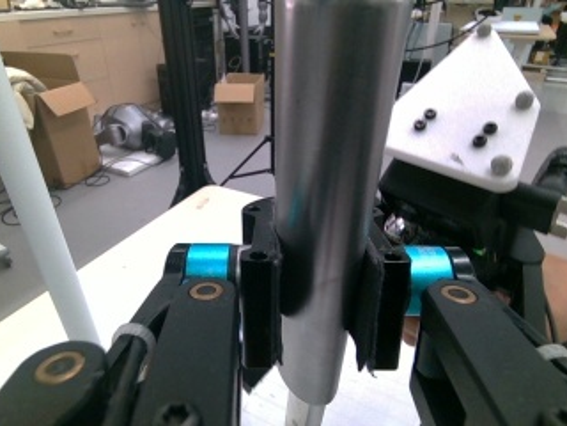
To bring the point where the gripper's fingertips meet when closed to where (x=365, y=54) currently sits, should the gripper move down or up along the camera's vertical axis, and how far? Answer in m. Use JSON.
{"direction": "up", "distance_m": 0.033}

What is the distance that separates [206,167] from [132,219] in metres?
0.561

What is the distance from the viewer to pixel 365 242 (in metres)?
0.086

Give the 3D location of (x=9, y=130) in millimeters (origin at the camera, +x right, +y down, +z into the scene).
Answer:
(-136, -41, 185)

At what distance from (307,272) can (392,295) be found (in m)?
0.018

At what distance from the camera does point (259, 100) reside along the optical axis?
108.86 inches

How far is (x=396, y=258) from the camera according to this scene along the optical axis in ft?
0.271

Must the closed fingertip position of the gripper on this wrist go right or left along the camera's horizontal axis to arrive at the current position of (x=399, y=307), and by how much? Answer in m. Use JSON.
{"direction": "right", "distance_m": 0.019}

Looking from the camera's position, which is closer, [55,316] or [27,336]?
[27,336]

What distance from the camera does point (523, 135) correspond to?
4.79 inches

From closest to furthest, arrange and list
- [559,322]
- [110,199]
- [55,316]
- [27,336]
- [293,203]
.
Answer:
[293,203], [559,322], [27,336], [55,316], [110,199]

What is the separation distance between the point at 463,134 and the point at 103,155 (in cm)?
252.5

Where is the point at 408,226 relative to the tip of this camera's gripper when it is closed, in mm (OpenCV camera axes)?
(49, -2, 57)

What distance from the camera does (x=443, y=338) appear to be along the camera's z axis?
66mm

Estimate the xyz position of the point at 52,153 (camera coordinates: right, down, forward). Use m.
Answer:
(-1.187, -0.305, 1.924)

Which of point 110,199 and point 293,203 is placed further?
point 110,199

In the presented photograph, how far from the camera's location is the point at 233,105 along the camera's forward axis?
263.9cm

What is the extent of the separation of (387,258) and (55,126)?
2.201 meters

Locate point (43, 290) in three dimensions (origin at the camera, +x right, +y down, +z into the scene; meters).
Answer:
(-0.879, 0.282, 1.371)

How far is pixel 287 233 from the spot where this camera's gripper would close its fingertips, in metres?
0.031

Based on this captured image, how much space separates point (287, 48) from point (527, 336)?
0.063m

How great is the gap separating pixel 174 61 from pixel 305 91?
1353mm

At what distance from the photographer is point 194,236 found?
60.3 cm

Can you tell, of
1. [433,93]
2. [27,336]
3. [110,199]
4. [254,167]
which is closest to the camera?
[433,93]

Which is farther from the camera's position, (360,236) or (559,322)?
(559,322)

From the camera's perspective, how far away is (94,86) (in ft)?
8.543

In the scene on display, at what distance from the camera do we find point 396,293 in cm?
8.2
